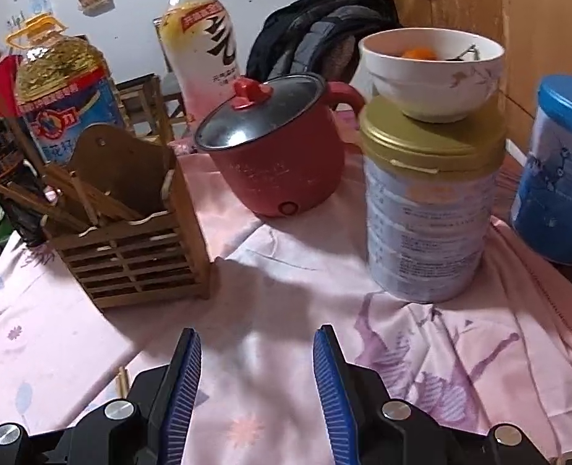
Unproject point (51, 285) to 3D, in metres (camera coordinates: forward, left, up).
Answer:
(0.462, 0.330, -0.074)

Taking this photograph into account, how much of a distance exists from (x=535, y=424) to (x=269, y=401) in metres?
0.233

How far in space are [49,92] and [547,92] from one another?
2.090 feet

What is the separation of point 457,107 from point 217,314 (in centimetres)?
30.0

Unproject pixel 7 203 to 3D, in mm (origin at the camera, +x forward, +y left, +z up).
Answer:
(486, 439, 49)

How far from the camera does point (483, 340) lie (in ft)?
1.003

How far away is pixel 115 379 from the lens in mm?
339

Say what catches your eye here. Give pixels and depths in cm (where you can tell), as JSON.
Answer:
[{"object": "gold-lidded tin", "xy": [431, 211], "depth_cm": 29.0}, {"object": "oil jug", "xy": [64, 94], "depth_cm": 47.3}, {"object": "white bowl", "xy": [431, 75], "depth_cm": 22.9}, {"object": "slatted wooden holder", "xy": [138, 248], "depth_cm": 35.4}, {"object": "drink bottle", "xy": [203, 44], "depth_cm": 47.1}, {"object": "thin chopstick", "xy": [5, 112]}]

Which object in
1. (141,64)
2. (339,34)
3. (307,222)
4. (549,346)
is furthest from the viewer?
(141,64)

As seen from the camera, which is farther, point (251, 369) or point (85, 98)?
point (85, 98)

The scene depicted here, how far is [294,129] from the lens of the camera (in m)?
0.390

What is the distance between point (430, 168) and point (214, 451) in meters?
0.282

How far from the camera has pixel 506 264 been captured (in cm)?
34.9

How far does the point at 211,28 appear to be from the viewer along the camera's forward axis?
461 millimetres

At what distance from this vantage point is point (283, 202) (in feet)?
1.467

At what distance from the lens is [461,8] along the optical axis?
614 mm

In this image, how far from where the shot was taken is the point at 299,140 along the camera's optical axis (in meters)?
0.401

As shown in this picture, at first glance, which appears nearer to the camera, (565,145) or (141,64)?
(565,145)
